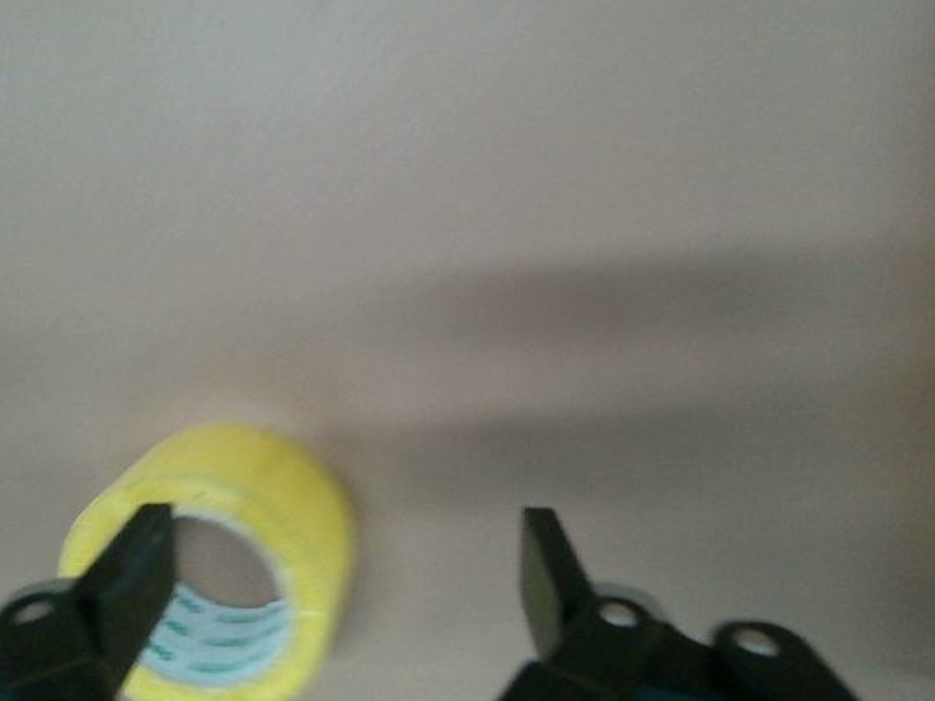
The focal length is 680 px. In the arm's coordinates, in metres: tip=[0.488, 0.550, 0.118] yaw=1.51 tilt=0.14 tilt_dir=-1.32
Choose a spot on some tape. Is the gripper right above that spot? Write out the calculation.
Tape: at (241, 478)
Spot straight below the gripper: (411, 378)
Offset right in the image ≈ -0.056 m
Offset up in the image ≈ -0.021 m
Image right, in the arm's axes = (cos(yaw), sin(yaw)) = (cos(1.51), sin(1.51)) = (0.061, 0.998)
Image up, in the arm's axes = (-sin(yaw), cos(yaw)) = (-0.998, 0.061)
Move = offset right · image right + offset up · image up = -0.056 · (0.061, 0.998) + (-0.021) · (-0.998, 0.061) = (0.018, -0.057) m
Target = tip + move = (0.488, 0.550) + (0.018, -0.057) = (0.506, 0.493) m
Length of the move = √(0.018² + (-0.057)²) = 0.060 m
Lined up (within 0.02 m)? 0.060 ≥ 0.02, so no
